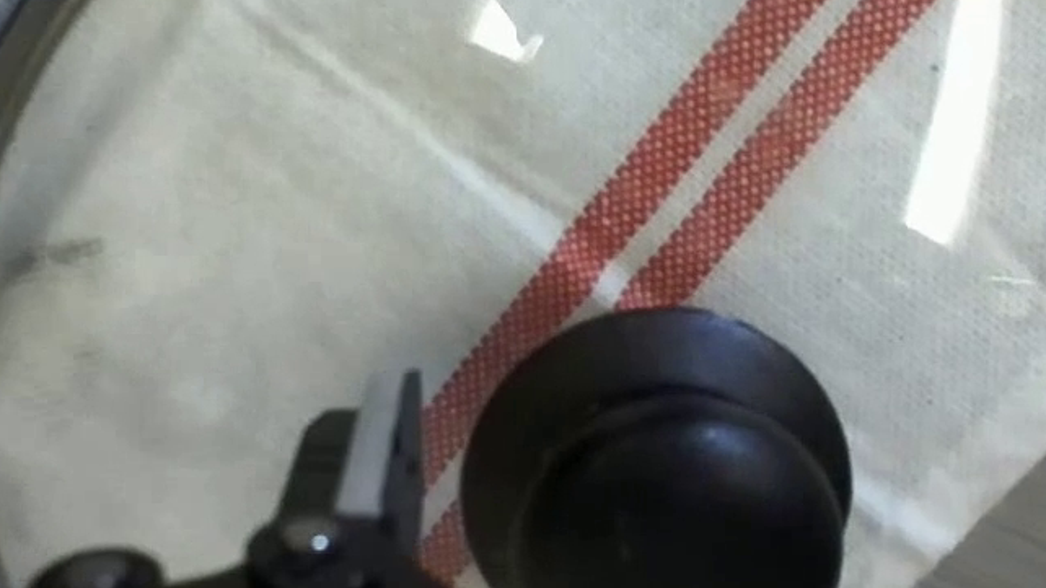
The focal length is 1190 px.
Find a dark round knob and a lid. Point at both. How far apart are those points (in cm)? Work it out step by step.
Dark round knob: pixel (657, 455), depth ≈ 16.6 cm
Lid: pixel (615, 2), depth ≈ 19.8 cm
Offset across the image ≈ 7.1 cm
Depth offset = 19.8 - 16.6 = 3.2 cm
Straight-line distance = √(offset across the image² + depth offset²) = √(7.1² + 3.2²) = 7.8 cm
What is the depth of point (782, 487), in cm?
16.6
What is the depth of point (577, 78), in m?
0.200
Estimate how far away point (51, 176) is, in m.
0.203
